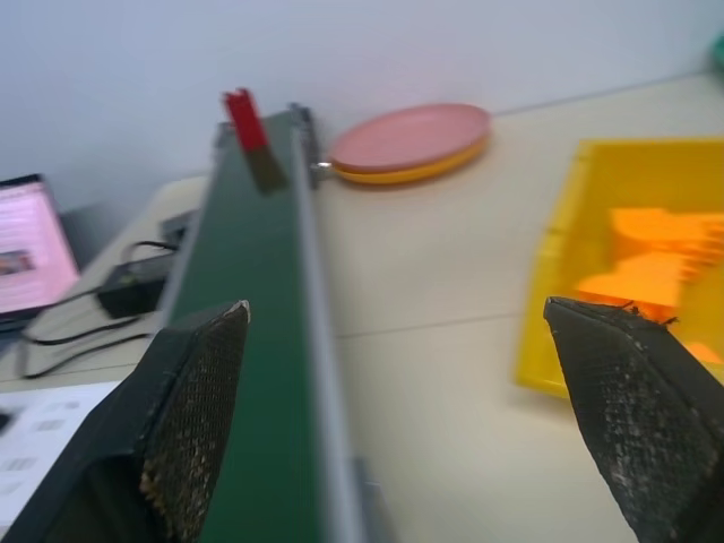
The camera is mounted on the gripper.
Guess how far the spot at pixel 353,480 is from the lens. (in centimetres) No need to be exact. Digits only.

17

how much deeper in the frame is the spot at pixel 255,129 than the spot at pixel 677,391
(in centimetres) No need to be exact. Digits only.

49

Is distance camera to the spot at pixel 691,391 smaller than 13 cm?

Yes

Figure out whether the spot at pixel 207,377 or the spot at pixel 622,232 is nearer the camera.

spot at pixel 207,377

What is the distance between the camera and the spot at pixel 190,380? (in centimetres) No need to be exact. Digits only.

7

